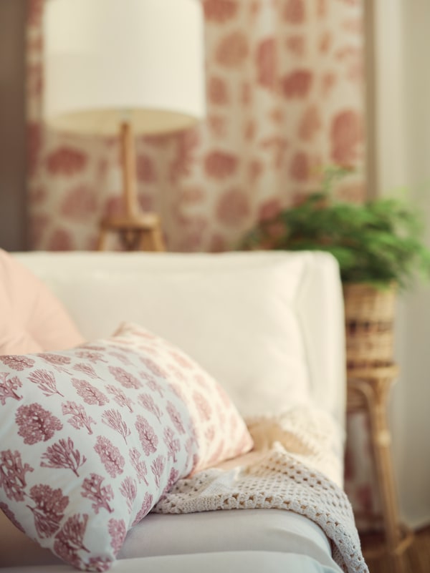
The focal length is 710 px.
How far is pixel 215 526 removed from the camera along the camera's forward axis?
2.66ft

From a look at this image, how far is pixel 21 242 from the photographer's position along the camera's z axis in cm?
259

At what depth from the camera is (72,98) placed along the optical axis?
5.99 ft

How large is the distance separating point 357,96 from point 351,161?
0.20 m

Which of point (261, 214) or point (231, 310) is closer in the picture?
point (231, 310)

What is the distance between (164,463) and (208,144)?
5.58 feet

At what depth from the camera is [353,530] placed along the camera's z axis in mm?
872

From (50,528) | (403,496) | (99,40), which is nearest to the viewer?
(50,528)

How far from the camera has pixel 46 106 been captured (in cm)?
193

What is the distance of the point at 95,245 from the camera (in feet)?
8.23

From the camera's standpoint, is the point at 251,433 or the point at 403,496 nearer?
the point at 251,433

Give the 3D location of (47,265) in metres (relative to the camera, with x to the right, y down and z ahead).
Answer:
(-0.37, -0.05, 1.57)

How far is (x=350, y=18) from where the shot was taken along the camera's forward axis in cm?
221

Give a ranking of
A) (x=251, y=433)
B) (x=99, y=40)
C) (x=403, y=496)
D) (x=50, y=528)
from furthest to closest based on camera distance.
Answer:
(x=403, y=496)
(x=99, y=40)
(x=251, y=433)
(x=50, y=528)

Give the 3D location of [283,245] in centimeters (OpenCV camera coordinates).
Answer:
(20, -12, 206)

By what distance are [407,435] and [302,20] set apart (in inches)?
54.5

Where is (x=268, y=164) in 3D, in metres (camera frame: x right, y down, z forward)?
(0.17, -0.40, 2.32)

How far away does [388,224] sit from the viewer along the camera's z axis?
195 centimetres

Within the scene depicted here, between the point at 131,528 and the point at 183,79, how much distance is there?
132cm

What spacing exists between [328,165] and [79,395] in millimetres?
1637

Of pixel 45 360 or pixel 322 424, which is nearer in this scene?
pixel 45 360

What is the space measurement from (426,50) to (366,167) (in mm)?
391

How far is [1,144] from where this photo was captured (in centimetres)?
257
